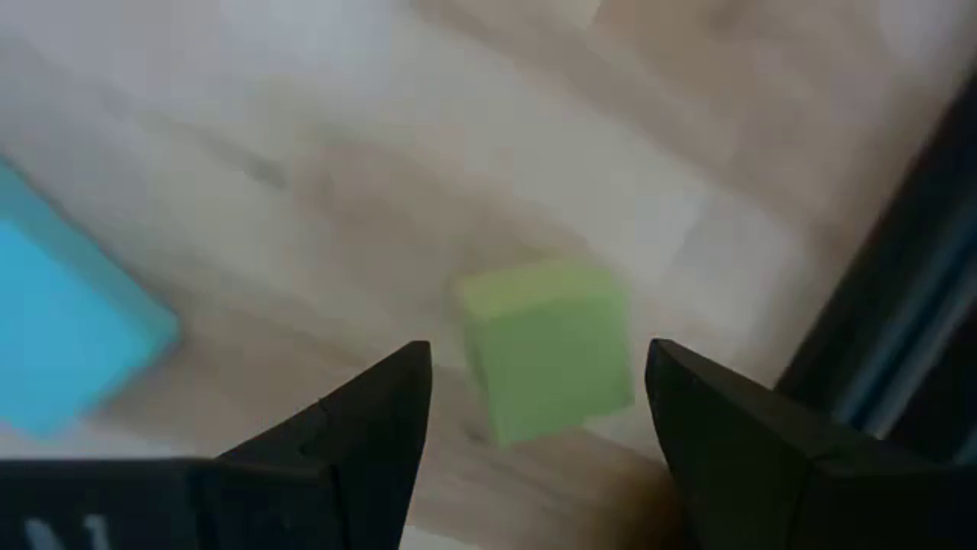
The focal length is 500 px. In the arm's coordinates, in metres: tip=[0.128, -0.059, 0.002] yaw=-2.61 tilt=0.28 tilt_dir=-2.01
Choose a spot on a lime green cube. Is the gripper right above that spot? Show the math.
Lime green cube: pixel (545, 350)
Going straight down, the gripper lands at: (544, 363)
Error right in the picture ~ -0.004 m
Error up in the picture ~ 0.008 m
Picture right, in the arm's axes = (cos(yaw), sin(yaw)) = (cos(-2.61), sin(-2.61)) = (-0.862, -0.507)
Picture up, in the arm's axes = (-sin(yaw), cos(yaw)) = (0.507, -0.862)
Move = error right * picture right + error up * picture up = -0.004 * (-0.862, -0.507) + 0.008 * (0.507, -0.862) = (0.008, -0.005) m
New position = tip + move = (0.128, -0.059) + (0.008, -0.005) = (0.136, -0.064) m
Length of the move = sqrt(0.008**2 + (-0.005)**2) = 0.009 m
Lined up (within 0.02 m)? 0.009 < 0.02, so yes
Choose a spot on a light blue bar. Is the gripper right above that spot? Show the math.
Light blue bar: pixel (69, 320)
Going straight down, the gripper lands at: (544, 363)
Error right in the picture ~ -0.086 m
Error up in the picture ~ 0.016 m
Picture right, in the arm's axes = (cos(yaw), sin(yaw)) = (cos(-2.61), sin(-2.61)) = (-0.862, -0.507)
Picture up, in the arm's axes = (-sin(yaw), cos(yaw)) = (0.507, -0.862)
Move = error right * picture right + error up * picture up = -0.086 * (-0.862, -0.507) + 0.016 * (0.507, -0.862) = (0.082, 0.030) m
New position = tip + move = (0.128, -0.059) + (0.082, 0.030) = (0.210, -0.029) m
Length of the move = sqrt(0.082**2 + 0.030**2) = 0.087 m
Lined up (within 0.02 m)? 0.087 >= 0.02, so no
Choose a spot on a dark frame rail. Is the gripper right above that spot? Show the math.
Dark frame rail: pixel (902, 330)
Going straight down, the gripper lands at: (544, 363)
Error right in the picture ~ 0.094 m
Error up in the picture ~ 0.002 m
Picture right, in the arm's axes = (cos(yaw), sin(yaw)) = (cos(-2.61), sin(-2.61)) = (-0.862, -0.507)
Picture up, in the arm's axes = (-sin(yaw), cos(yaw)) = (0.507, -0.862)
Move = error right * picture right + error up * picture up = 0.094 * (-0.862, -0.507) + 0.002 * (0.507, -0.862) = (-0.080, -0.049) m
New position = tip + move = (0.128, -0.059) + (-0.080, -0.049) = (0.048, -0.108) m
Length of the move = sqrt((-0.080)**2 + (-0.049)**2) = 0.094 m
Lined up (within 0.02 m)? 0.094 >= 0.02, so no
